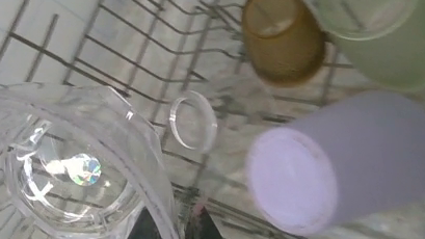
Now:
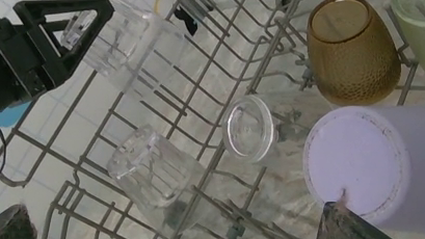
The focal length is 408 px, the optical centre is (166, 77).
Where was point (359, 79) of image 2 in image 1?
[290, 66]
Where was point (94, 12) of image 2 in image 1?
moved
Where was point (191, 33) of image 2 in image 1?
out of view
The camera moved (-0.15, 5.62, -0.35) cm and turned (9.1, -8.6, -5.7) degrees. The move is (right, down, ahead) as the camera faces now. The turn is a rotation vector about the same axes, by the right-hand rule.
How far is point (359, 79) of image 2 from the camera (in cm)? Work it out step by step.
Match in image 1: (290, 66)
Lens distortion: small
With the camera's turn undone = (290, 66) rotated by (-9.1, 8.6, 5.7) degrees = (360, 149)
Disparity in y = 149 - 79 = 70 px
Pixels from centre = 149 - 77 = 72 px
Depth = (focal length · move down - pixels from centre · move ahead) / disparity = (408 · 5.62 - 72 · (-0.35)) / 70 = (2292.96 - (-25.2)) / 70 = 2318.16 / 70 = 33.1 cm
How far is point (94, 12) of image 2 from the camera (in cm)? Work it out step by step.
Match in image 1: it moved, so can't triangulate
Estimated depth ≈ 35.7 cm
